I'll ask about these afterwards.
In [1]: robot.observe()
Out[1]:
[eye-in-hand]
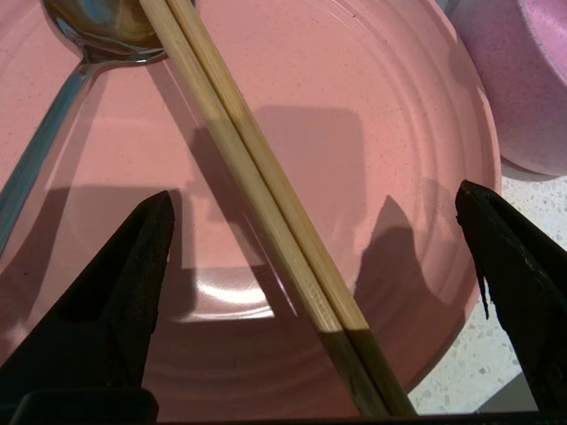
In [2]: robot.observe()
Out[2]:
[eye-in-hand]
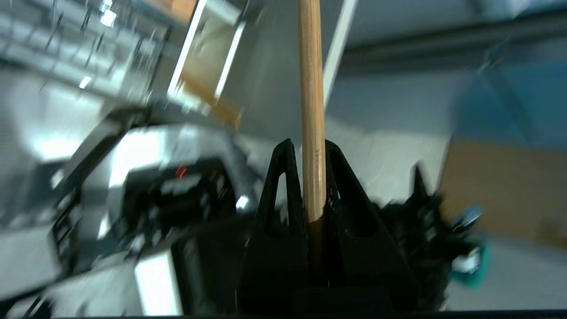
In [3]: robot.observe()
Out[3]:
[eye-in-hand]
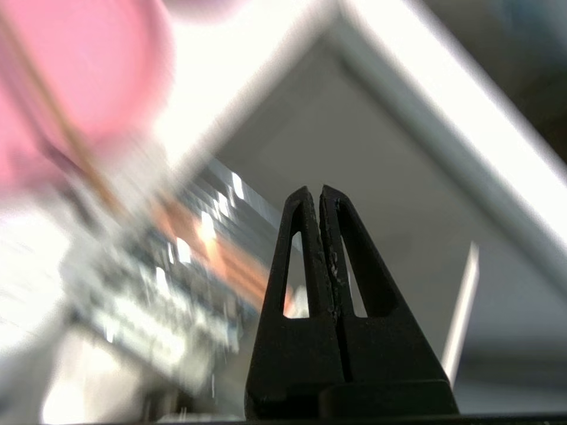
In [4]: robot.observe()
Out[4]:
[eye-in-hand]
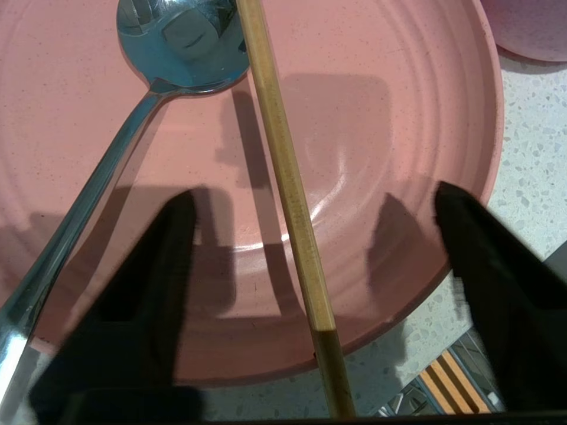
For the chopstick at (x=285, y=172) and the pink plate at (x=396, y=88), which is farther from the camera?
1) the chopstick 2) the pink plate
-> 2
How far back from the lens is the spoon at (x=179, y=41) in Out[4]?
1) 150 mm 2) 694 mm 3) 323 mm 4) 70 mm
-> 1
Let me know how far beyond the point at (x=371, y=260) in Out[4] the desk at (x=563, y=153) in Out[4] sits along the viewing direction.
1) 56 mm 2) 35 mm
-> 2
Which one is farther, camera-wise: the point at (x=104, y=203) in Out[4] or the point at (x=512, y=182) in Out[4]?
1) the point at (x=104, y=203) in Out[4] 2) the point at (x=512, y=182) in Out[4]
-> 2
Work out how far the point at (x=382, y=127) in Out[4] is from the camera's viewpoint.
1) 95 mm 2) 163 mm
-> 2
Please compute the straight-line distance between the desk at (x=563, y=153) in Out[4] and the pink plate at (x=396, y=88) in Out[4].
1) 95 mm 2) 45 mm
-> 1
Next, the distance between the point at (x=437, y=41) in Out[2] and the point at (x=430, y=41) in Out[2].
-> 17 mm
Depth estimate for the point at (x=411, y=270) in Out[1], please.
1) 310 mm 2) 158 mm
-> 2
